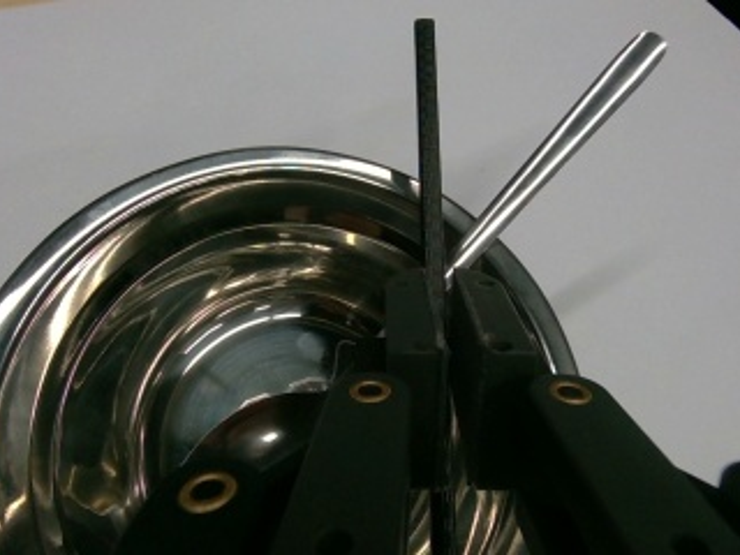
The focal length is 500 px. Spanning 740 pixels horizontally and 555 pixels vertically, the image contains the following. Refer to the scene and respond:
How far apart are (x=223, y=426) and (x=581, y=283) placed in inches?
6.06

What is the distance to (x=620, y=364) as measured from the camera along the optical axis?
195mm

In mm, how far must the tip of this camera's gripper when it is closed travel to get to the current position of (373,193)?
46

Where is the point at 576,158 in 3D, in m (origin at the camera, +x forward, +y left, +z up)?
(0.243, -0.103, 0.059)

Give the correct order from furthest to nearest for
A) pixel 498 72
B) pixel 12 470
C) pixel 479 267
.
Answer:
pixel 498 72
pixel 479 267
pixel 12 470

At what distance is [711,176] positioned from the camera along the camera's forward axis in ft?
0.86

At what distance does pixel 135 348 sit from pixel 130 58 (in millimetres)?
135

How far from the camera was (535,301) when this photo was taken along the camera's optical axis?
0.14 meters

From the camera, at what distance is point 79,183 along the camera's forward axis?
0.18 metres

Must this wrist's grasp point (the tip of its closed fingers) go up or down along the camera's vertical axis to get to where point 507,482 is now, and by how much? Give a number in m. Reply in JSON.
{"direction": "down", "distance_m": 0.026}

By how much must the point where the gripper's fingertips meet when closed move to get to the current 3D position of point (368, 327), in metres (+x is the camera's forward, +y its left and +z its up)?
(0.047, 0.016, -0.009)

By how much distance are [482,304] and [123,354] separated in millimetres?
94

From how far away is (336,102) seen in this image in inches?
8.72

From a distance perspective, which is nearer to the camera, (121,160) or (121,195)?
(121,195)

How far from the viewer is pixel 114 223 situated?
119mm

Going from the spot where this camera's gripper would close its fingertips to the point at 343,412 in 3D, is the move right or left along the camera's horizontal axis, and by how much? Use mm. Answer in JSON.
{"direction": "left", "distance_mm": 19}

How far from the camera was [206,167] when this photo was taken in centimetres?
13.1

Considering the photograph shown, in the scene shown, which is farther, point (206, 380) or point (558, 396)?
point (206, 380)

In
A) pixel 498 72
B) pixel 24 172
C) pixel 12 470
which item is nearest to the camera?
pixel 12 470

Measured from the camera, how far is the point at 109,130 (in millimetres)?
189

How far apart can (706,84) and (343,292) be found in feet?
0.96

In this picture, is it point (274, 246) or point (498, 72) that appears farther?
point (498, 72)

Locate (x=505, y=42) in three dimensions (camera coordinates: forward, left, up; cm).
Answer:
(27.0, -7.4, 12.9)

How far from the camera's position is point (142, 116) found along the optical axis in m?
0.20

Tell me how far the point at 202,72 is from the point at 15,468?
0.17 m

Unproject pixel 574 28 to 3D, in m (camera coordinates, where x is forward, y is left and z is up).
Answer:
(0.294, -0.124, 0.150)

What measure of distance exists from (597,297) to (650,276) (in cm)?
3.4
